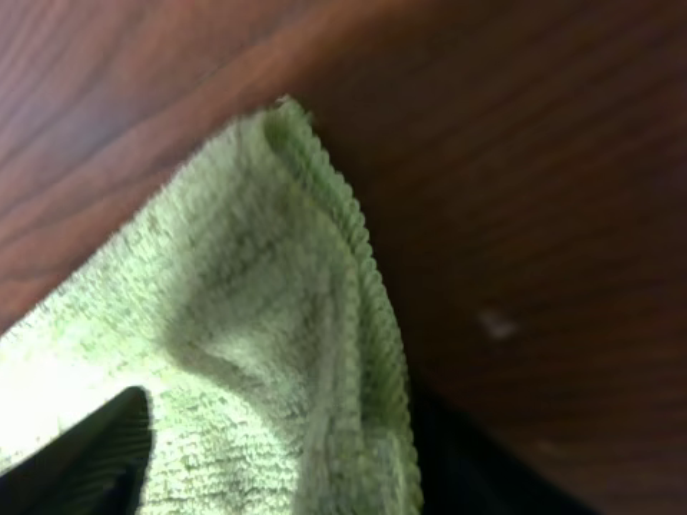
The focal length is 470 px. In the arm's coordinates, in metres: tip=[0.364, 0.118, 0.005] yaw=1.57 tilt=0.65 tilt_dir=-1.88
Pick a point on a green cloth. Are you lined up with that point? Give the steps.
Green cloth: at (223, 308)
Going straight down, the gripper lands at: (301, 409)
Offset right in the image: about -0.021 m
Offset up in the image: about 0.018 m
Image right, in the arm's axes = (cos(yaw), sin(yaw)) = (cos(1.57), sin(1.57)) = (0.001, 1.000)
Image up, in the arm's axes = (-sin(yaw), cos(yaw)) = (-1.000, 0.001)
Move = offset right * image right + offset up * image up = -0.021 * (0.001, 1.000) + 0.018 * (-1.000, 0.001) = (-0.018, -0.021) m
New position = tip + move = (0.364, 0.118) + (-0.018, -0.021) = (0.346, 0.097) m
Distance to move = sqrt((-0.018)^2 + (-0.021)^2) = 0.028 m
Lined up (within 0.02 m)? 0.028 >= 0.02, so no
